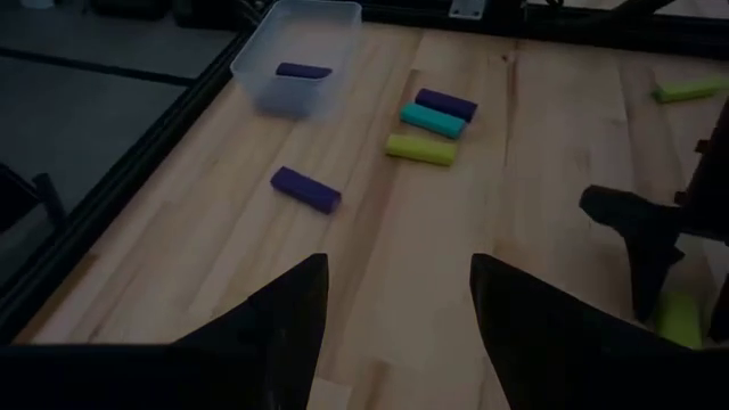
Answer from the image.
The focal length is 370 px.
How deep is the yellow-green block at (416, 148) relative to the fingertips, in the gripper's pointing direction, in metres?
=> 0.31 metres
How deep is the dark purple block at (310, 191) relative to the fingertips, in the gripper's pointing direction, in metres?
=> 0.27 metres
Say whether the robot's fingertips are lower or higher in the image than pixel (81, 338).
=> higher
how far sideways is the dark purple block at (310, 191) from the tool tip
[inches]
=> 3 inches left
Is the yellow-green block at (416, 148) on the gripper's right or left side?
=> right
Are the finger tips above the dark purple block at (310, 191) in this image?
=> no
